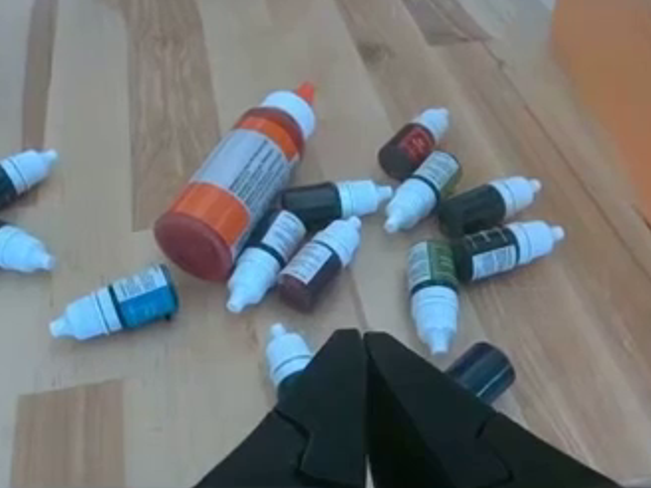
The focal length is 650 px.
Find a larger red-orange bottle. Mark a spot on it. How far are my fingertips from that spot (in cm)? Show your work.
Where the fingertips would meet: pixel (361, 352), depth ≈ 10.9 cm
Larger red-orange bottle: pixel (225, 201), depth ≈ 25.6 cm
Forward = object depth - fingertip depth = 25.6 - 10.9 = 14.7 cm
Right of the fingertips ≈ -4.0 cm
Down from the fingertips ≈ -3.5 cm
Total distance = sqrt(forward^2 + right^2 + down^2) = sqrt(14.7^2 + (-4.0)^2 + (-3.5)^2) = 15.6 cm
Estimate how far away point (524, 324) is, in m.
0.254
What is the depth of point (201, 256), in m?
0.257
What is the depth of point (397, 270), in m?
0.272
